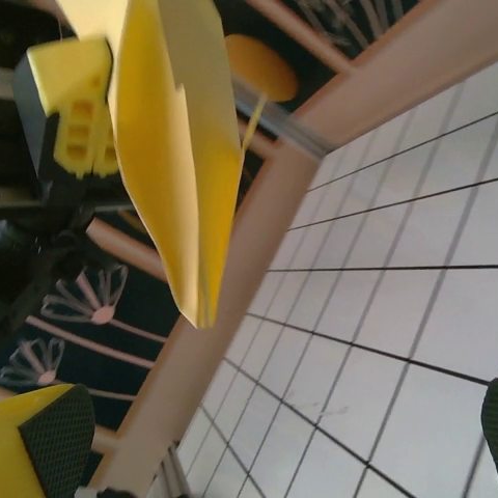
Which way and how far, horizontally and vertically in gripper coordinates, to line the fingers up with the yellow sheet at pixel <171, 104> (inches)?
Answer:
You'd move 1.7in to the left and 2.1in up.
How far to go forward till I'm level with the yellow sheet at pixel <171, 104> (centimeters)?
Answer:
About 9.7cm, forward only.
